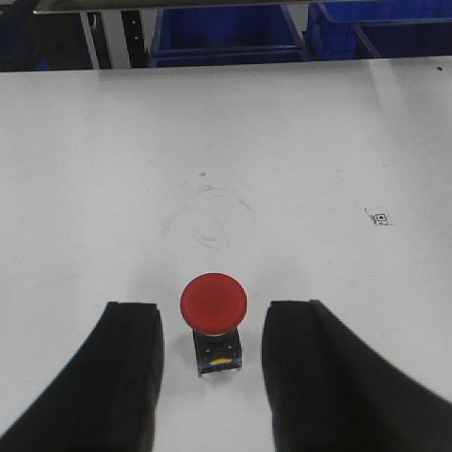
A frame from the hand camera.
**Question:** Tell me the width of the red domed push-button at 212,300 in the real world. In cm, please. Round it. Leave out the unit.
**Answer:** 4

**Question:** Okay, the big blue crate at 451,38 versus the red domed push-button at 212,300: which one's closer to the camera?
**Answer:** red domed push-button

